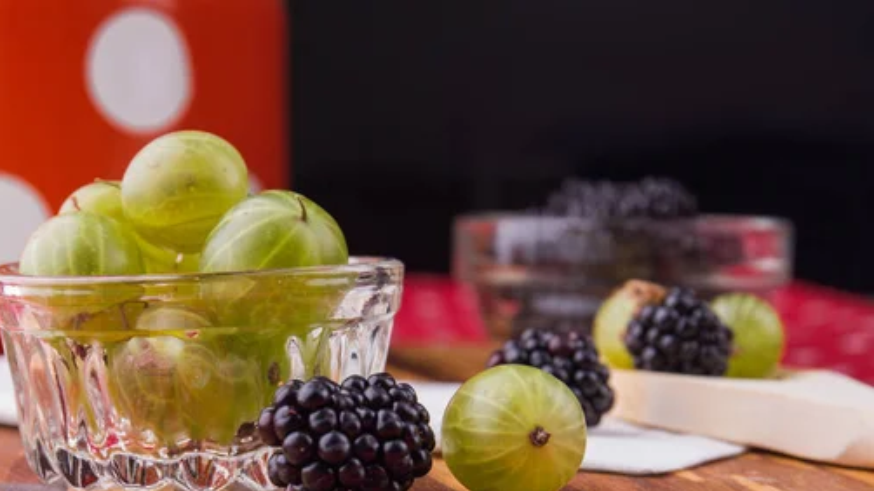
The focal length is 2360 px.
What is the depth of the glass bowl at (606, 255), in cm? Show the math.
Opposite edges: (454, 274), (791, 274)
True size ≈ 7.3 cm
Apparent size = 791 - 454 = 337 px
Depth = focal length * true size / apparent size = 2360 * 7.3 / 337 = 51.1 cm
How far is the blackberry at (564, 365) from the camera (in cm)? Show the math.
Opposite edges: (505, 341), (613, 406)
True size ≈ 2.1 cm
Apparent size = sqrt((613 - 505)^2 + (406 - 341)^2) = 126 px
Depth = focal length * true size / apparent size = 2360 * 2.1 / 126 = 39.3 cm
